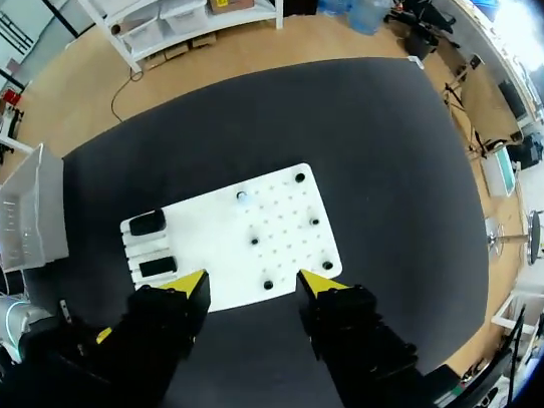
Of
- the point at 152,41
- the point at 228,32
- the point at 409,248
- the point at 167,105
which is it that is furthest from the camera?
the point at 228,32

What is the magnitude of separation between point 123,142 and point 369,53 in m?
1.681

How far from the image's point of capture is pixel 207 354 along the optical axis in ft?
0.828

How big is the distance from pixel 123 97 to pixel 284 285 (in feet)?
5.443

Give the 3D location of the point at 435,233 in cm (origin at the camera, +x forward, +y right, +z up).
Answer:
(27.7, 27.5, -5.1)

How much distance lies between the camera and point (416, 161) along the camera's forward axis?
29.1cm

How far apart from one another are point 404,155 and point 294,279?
10.14 inches

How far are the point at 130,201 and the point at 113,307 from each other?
0.192 metres

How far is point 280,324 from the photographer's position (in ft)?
0.855

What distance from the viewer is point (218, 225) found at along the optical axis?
0.271 meters

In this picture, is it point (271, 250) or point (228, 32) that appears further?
point (228, 32)

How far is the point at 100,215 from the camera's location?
27.7cm

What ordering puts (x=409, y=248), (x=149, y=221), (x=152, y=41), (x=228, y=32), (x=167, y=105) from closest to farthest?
(x=149, y=221) < (x=409, y=248) < (x=167, y=105) < (x=152, y=41) < (x=228, y=32)

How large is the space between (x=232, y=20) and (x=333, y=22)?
83.3 centimetres

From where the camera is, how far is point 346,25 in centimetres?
120.5

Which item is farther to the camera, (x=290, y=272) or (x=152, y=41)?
(x=152, y=41)

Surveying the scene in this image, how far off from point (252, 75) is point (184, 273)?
326mm

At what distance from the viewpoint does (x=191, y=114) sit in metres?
0.299

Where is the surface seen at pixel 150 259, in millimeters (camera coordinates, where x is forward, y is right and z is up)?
(263, -174, -82)

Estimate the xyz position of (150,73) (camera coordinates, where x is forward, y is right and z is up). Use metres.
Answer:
(1.159, -0.890, 0.965)

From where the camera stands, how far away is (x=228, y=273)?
263mm

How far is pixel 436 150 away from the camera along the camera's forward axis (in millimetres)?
295

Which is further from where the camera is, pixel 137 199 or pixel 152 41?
pixel 152 41
